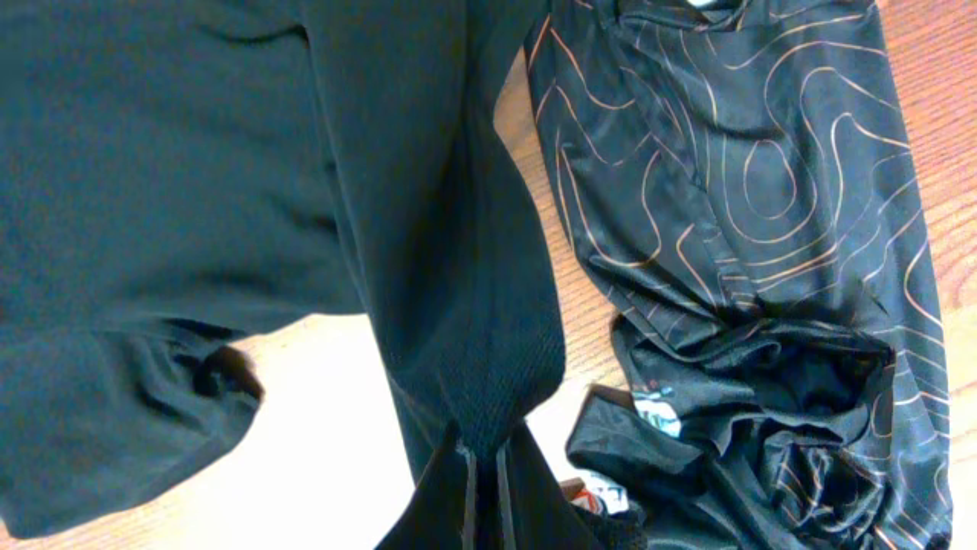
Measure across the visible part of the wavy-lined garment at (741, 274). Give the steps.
Real size: about 18.8 cm
Opposite edges: (603, 289), (928, 254)
Size in the image = sqrt((928 - 603)^2 + (289 - 254)^2) = 327 px
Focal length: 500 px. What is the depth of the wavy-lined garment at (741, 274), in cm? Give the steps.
Depth = focal length * real size / size in the image = 500 * 18.8 / 327 = 28.7 cm
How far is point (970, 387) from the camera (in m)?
0.30
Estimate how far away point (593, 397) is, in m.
0.29
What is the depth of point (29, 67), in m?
0.26
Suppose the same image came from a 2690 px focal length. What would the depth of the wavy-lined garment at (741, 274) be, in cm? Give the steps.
Depth = focal length * real size / size in the image = 2690 * 18.8 / 327 = 154.7 cm
